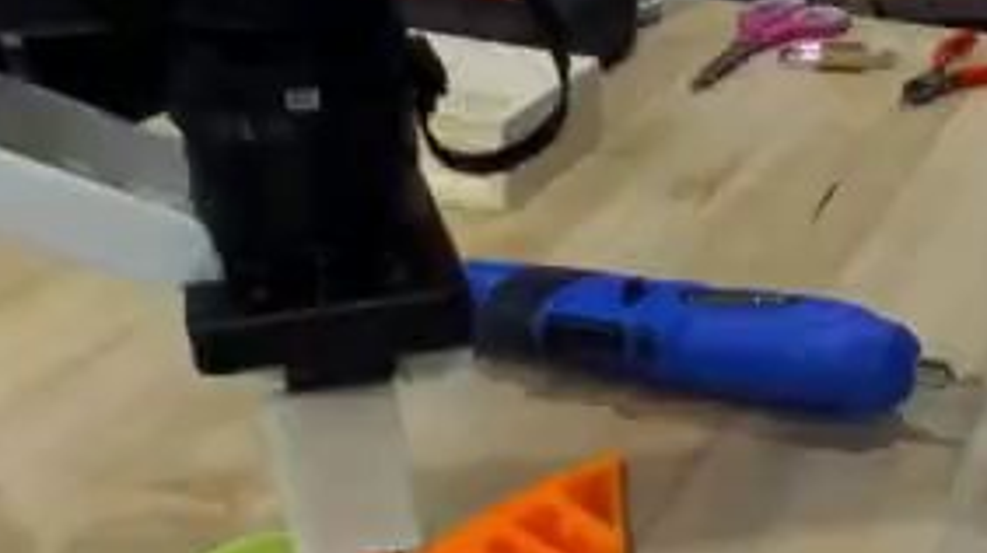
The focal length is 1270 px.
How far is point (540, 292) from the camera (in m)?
0.53
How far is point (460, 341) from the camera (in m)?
0.30
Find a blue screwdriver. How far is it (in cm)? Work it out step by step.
Pixel: (782, 351)
Edges: (692, 394), (705, 283)
Size in the image = sqrt((705 - 692)**2 + (394 - 283)**2) = 112 px
True size ~ 4.5 cm
Distance = focal length * true size / size in the image = 1270 * 4.5 / 112 = 51.0 cm
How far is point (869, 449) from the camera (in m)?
0.50
